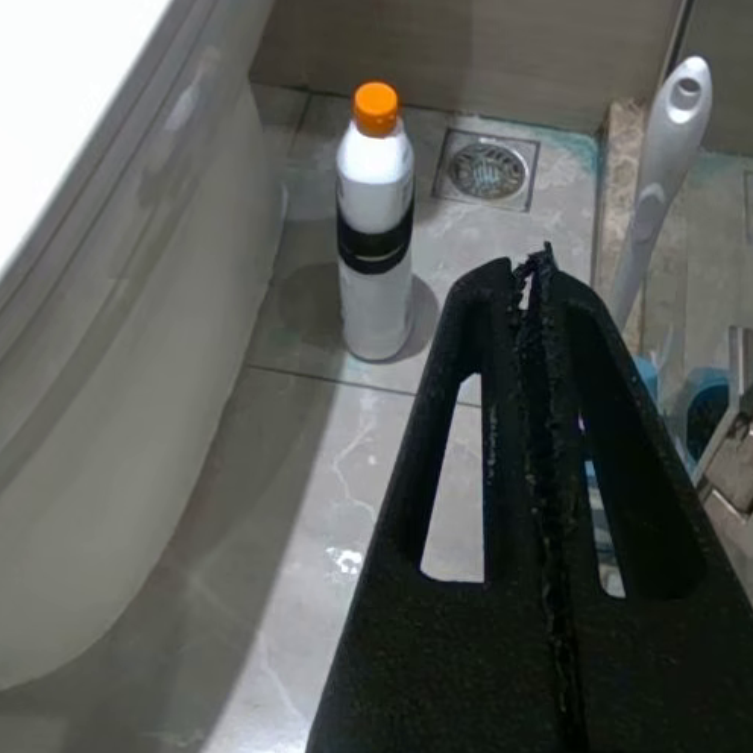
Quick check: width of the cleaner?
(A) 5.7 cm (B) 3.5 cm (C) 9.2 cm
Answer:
A
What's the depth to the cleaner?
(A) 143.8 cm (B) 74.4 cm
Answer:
B
